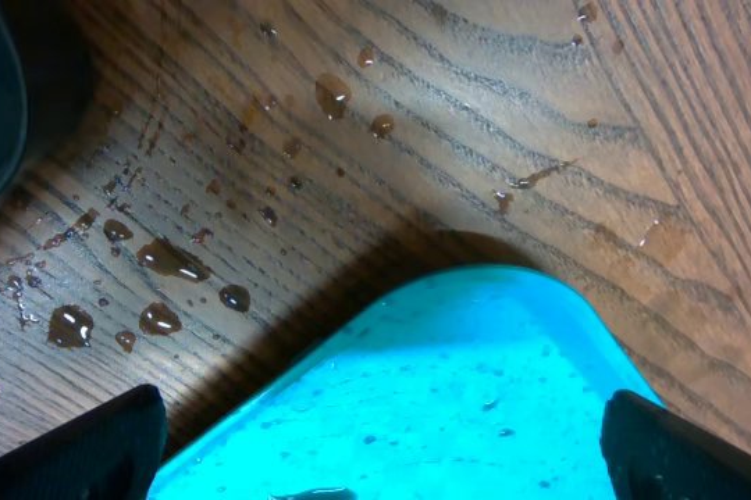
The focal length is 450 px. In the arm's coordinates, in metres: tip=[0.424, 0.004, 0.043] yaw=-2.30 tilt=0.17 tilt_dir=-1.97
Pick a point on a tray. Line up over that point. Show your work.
Tray: at (494, 361)
Going straight down, the gripper lands at: (359, 318)
Error right in the picture ≈ 0.047 m
Error up in the picture ≈ -0.027 m
Picture right, in the arm's axes = (cos(yaw), sin(yaw)) = (cos(-2.30), sin(-2.30)) = (-0.666, -0.746)
Picture up, in the arm's axes = (-sin(yaw), cos(yaw)) = (0.746, -0.666)
Move = error right × picture right + error up × picture up = 0.047 × (-0.666, -0.746) + (-0.027) × (0.746, -0.666) = (-0.051, -0.017) m
Goal = tip + move = (0.424, 0.004) + (-0.051, -0.017) = (0.373, -0.013) m
Length of the move = √((-0.051)² + (-0.017)²) = 0.054 m
Lined up already (within 0.02 m)? 0.054 ≥ 0.02, so no
